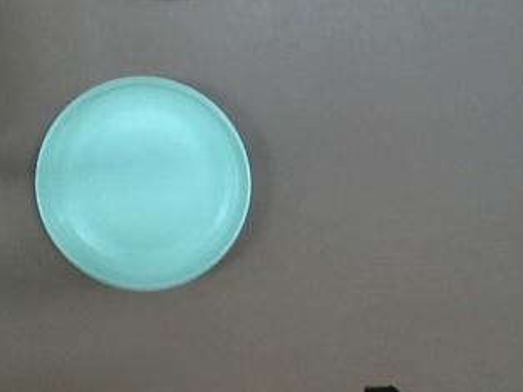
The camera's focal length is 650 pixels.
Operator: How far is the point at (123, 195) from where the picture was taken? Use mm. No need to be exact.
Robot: 608 millimetres
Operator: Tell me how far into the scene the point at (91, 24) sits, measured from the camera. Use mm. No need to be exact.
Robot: 581 millimetres
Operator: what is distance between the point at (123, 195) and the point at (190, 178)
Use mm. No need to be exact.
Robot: 66 millimetres
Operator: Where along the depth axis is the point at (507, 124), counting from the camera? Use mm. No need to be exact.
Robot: 631 millimetres
